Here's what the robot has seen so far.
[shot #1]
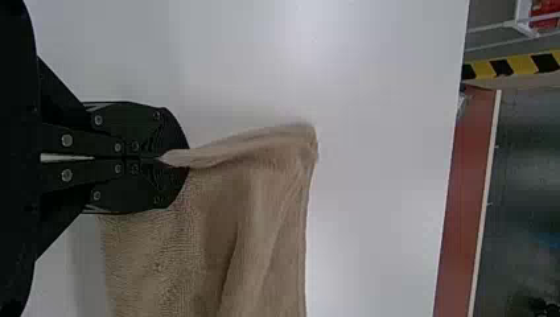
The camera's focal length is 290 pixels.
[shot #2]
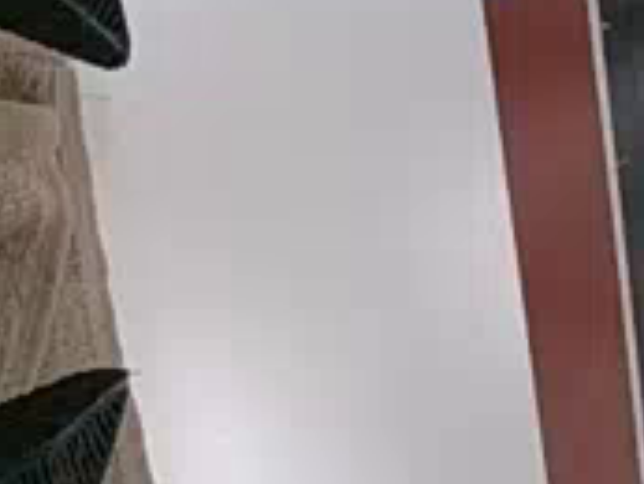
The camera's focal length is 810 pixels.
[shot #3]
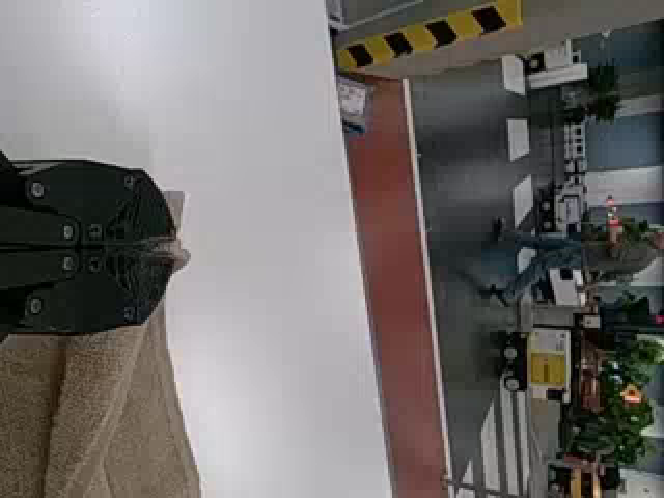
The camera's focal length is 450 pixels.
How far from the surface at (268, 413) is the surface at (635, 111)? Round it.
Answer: Roughly 15.7 meters
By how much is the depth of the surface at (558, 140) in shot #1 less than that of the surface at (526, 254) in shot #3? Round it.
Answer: 3.8 meters
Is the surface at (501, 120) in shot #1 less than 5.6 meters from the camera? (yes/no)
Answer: Yes
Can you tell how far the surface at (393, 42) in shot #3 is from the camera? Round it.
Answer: Roughly 1.9 meters
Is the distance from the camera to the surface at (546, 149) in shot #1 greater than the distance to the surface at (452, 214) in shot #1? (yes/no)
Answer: Yes
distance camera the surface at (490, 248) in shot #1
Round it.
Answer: Roughly 2.6 meters
